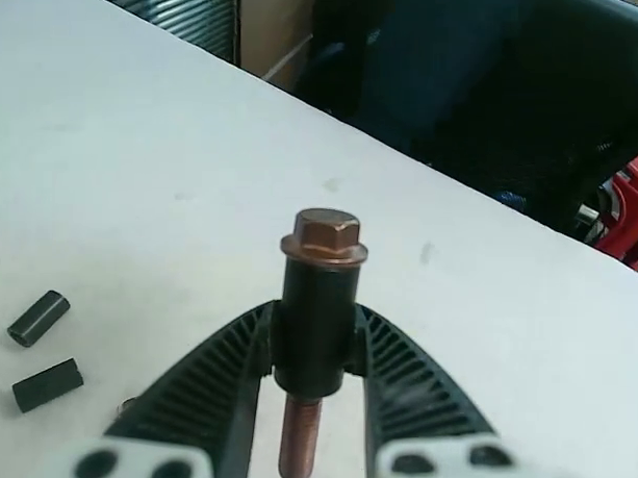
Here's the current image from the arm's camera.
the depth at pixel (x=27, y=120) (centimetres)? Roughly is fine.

It's roughly 44 centimetres from the lens.

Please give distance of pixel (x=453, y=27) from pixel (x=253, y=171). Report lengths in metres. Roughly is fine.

Around 0.28 metres.

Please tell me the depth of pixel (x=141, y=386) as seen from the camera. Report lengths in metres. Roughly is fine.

It's 0.31 metres away.

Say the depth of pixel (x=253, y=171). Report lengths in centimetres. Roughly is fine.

I'd say 47 centimetres.

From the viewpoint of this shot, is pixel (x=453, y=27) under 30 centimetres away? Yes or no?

No

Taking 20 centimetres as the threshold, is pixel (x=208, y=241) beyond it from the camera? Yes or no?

Yes

